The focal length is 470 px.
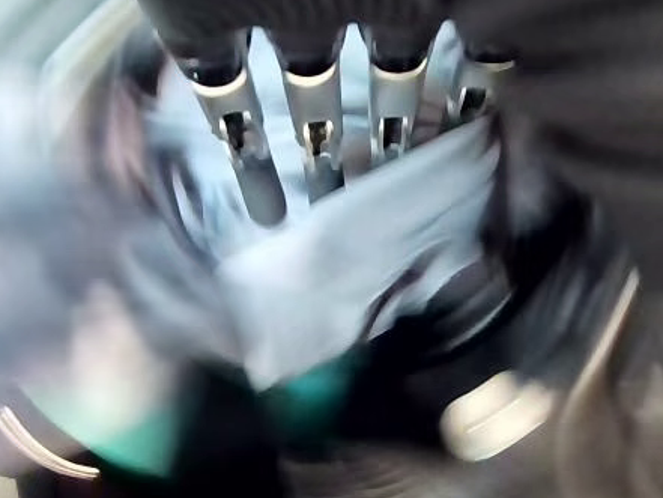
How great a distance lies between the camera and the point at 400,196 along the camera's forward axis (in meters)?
0.102

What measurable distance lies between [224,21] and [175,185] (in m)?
0.073

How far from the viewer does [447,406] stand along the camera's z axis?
0.104 meters

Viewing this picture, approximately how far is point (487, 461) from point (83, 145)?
125 mm

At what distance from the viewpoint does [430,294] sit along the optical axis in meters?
0.109

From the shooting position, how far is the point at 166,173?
13.7 cm

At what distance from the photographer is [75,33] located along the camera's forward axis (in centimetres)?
12.5

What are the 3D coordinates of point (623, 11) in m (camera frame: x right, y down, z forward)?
(0.029, -0.023, 0.046)

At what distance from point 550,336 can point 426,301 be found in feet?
0.094

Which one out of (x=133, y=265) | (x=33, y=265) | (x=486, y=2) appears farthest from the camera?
(x=133, y=265)

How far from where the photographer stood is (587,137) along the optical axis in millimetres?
51

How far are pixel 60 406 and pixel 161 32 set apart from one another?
9.8 cm

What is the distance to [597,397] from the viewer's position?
9.5 centimetres

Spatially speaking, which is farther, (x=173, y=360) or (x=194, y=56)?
(x=173, y=360)

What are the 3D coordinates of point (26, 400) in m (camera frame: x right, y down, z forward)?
(-0.076, 0.038, 0.122)

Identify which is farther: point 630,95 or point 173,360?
point 173,360

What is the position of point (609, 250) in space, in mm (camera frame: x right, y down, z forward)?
(57, 0, 93)

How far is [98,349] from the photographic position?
0.123m

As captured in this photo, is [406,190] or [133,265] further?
[133,265]

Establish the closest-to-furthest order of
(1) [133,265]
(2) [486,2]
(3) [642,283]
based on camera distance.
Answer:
(2) [486,2], (3) [642,283], (1) [133,265]

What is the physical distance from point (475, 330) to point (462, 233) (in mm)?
23

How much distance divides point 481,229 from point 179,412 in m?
0.087

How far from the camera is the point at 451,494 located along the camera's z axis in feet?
0.318
